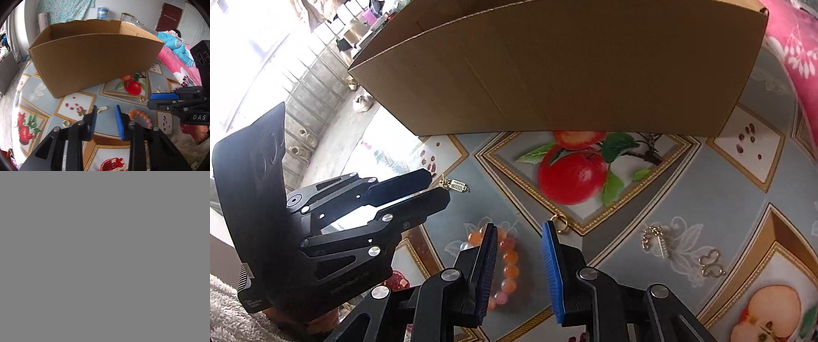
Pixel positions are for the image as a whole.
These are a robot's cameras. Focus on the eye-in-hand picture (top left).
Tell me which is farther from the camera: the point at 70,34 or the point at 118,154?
the point at 70,34

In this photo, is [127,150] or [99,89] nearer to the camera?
[127,150]

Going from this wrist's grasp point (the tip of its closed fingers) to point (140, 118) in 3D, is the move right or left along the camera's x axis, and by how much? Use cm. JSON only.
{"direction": "right", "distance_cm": 7.1}

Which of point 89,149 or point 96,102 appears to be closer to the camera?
point 89,149

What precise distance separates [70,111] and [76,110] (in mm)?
11

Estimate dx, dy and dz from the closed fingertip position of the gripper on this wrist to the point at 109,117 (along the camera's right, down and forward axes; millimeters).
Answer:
(8, 18, 8)

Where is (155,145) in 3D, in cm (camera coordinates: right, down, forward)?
(4.2, 4.7, 4.5)

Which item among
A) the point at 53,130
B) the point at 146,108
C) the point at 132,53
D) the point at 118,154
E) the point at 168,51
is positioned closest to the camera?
the point at 53,130

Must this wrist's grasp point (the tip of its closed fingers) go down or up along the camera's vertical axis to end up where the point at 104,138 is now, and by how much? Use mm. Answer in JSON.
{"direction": "down", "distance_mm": 48}

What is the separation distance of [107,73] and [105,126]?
0.328 ft

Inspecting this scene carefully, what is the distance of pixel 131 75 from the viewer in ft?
0.695

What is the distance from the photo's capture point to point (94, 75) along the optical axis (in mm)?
144

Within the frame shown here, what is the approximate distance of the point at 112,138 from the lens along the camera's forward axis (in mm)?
117

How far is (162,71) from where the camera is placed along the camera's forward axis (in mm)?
252

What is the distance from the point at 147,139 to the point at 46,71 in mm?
147

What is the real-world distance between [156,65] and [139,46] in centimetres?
19.6

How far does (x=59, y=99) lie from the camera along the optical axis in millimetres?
145

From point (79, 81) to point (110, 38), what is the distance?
88 millimetres

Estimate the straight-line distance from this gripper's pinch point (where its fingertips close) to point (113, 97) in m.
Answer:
0.043

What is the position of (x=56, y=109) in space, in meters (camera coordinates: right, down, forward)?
(-0.094, 0.040, 0.132)

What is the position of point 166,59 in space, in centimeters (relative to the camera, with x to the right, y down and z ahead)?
(33.7, -16.3, 32.4)

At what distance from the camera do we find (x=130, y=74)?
211 millimetres

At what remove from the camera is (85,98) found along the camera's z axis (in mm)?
154

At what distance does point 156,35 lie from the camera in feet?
2.186

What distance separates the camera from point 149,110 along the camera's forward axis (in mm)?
157

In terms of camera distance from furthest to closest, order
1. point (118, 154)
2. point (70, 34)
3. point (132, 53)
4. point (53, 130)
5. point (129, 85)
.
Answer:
point (70, 34) → point (129, 85) → point (132, 53) → point (118, 154) → point (53, 130)

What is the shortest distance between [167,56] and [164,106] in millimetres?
403
